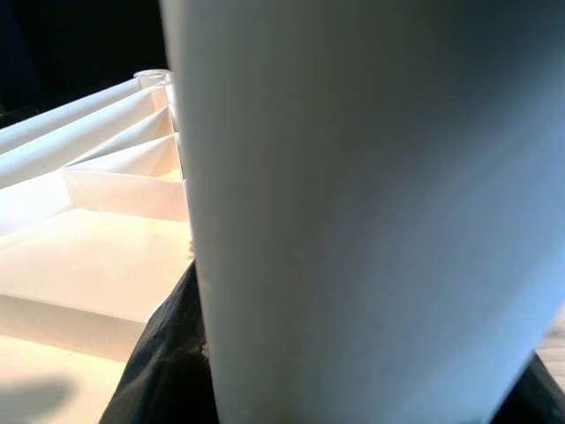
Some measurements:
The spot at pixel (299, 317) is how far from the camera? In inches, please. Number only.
2.4
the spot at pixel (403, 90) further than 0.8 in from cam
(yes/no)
yes
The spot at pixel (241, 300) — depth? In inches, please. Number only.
2.4
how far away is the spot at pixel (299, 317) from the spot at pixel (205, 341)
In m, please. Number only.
0.018
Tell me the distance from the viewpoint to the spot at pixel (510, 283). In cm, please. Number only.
6.1
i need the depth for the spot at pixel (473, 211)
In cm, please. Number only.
5.5
